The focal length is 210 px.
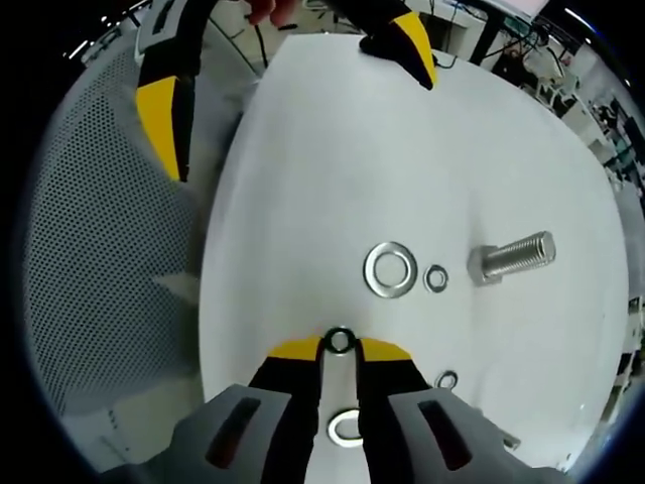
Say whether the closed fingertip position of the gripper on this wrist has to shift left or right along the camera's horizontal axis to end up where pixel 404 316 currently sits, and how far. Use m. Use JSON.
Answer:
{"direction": "right", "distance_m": 0.044}

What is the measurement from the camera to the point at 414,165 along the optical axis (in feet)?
0.502

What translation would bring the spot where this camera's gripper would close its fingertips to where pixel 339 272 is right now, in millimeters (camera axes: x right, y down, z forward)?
(2, -46, 8)

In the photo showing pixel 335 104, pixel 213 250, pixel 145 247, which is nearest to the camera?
pixel 145 247

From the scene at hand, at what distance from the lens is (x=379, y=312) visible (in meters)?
0.127

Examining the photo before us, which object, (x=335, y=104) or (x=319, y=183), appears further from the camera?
(x=335, y=104)

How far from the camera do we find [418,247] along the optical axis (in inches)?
5.39

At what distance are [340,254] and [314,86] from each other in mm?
182

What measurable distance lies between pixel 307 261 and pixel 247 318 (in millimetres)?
55

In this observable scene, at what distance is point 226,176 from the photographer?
0.152m

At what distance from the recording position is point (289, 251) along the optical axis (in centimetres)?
13.7

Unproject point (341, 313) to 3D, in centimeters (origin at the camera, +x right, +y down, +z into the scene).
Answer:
(0.7, 4.1, 12.7)

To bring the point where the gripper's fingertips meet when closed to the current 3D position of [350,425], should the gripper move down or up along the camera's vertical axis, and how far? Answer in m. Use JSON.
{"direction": "down", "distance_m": 0.058}

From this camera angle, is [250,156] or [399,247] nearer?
[399,247]

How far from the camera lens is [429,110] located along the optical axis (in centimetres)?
17.2

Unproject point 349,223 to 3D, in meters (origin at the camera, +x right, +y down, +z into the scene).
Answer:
(0.013, -0.016, 0.141)

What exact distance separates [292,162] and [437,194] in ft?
0.376

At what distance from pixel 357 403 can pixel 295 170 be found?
0.557ft

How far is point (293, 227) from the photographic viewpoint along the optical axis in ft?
0.461

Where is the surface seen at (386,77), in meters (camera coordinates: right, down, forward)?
(0.067, -0.200, 0.187)

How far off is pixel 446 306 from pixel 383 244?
62 mm

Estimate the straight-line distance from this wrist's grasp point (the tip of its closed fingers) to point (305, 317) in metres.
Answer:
0.026

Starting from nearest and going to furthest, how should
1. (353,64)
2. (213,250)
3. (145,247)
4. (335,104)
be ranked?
1. (145,247)
2. (213,250)
3. (335,104)
4. (353,64)

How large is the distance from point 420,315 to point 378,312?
0.096 ft

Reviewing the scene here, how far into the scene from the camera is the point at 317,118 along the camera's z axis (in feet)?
0.544

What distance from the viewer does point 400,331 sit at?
12.3 centimetres

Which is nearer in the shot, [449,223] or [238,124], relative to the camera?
[449,223]
